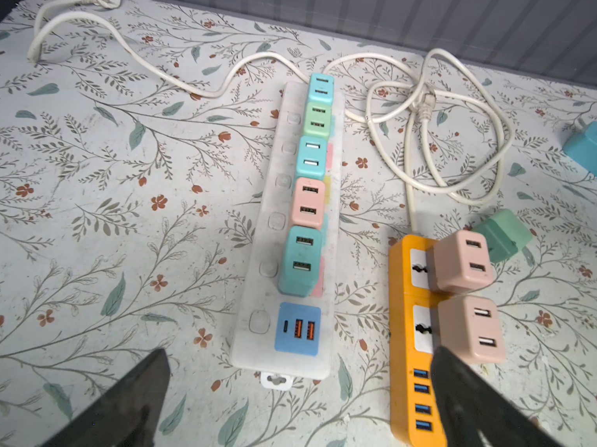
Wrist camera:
Hey, how wide's the plug?
(a) 1.2 cm (b) 2.5 cm (c) 5.1 cm
=> b
What is the maximum extent of the plug?
(a) 7.7 cm (b) 15.2 cm (c) 3.9 cm
=> c
What is the Euclidean distance between the white power strip located at x=260, y=295 and the table cover located at x=86, y=205?
(a) 34.6 cm (b) 11.5 cm (c) 19.9 cm
=> c
Distance of the plug located at x=307, y=203 relative to the orange power strip located at x=401, y=400?
(a) 8.0 cm (b) 16.2 cm
=> b
